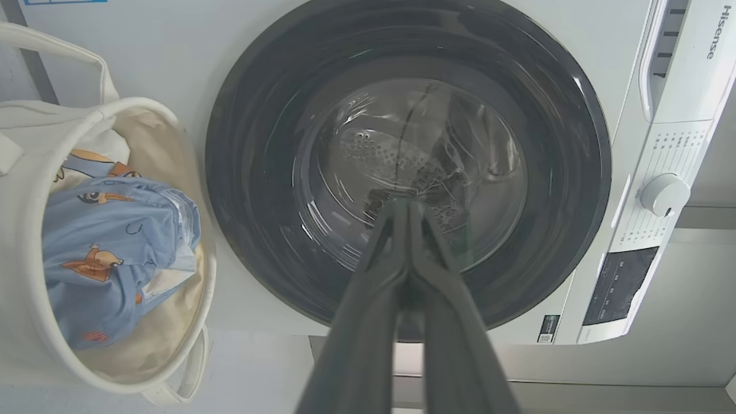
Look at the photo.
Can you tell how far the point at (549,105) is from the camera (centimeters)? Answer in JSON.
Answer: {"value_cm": 40}
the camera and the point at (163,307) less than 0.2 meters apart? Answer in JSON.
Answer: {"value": false}
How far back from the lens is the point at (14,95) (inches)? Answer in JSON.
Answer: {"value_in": 20}
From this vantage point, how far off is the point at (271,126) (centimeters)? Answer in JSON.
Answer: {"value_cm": 47}
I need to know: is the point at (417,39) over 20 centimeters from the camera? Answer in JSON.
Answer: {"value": true}
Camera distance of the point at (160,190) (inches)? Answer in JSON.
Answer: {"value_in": 18}
